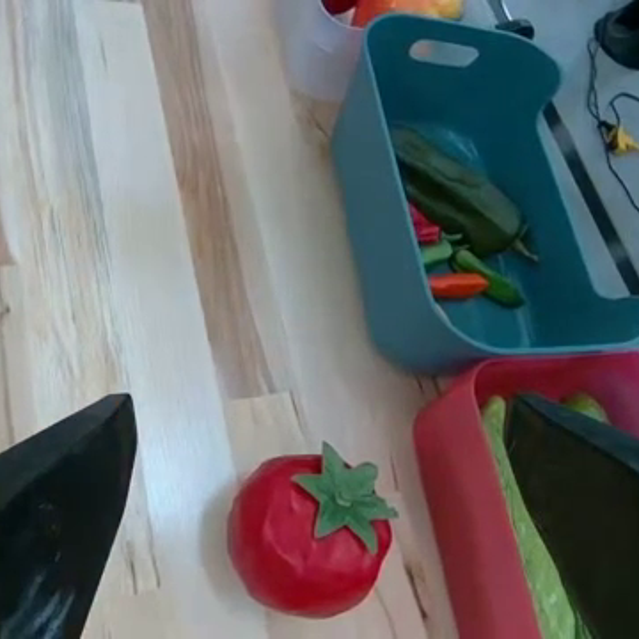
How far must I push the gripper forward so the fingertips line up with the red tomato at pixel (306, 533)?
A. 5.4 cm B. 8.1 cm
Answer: B
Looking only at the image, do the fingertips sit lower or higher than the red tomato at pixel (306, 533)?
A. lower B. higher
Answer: B
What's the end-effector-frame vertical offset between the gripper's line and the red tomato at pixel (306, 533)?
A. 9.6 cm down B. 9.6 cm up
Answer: A
